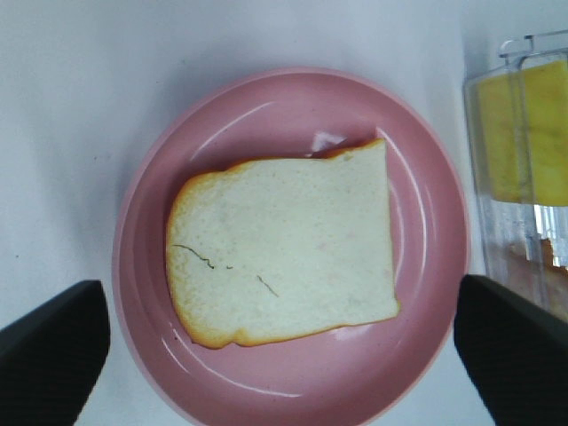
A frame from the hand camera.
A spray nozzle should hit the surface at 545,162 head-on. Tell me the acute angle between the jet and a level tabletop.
12°.

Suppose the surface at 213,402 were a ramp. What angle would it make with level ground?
60°.

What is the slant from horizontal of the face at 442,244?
53°.

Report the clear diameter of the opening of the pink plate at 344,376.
8 inches.

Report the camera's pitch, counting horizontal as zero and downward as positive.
70°.

